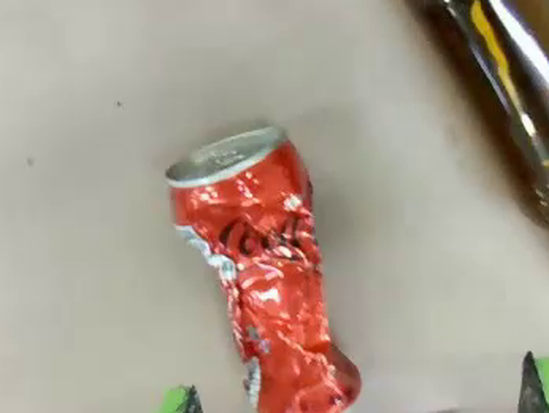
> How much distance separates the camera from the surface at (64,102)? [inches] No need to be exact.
9 inches
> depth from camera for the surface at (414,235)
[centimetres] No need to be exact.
26 centimetres
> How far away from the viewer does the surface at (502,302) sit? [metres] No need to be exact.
0.26 metres
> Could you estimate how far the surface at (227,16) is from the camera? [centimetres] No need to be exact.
23 centimetres
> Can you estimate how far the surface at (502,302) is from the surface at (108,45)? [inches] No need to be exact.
9 inches
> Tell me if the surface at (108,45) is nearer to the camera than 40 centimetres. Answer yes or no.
Yes
